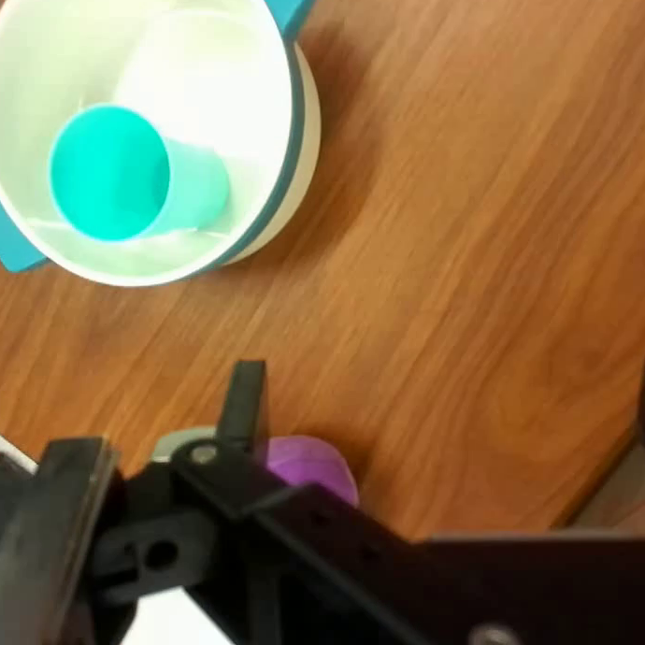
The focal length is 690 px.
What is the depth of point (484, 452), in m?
0.286
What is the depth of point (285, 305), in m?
0.298
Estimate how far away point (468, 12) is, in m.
0.274
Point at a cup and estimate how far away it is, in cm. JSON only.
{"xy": [140, 183], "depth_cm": 26.4}
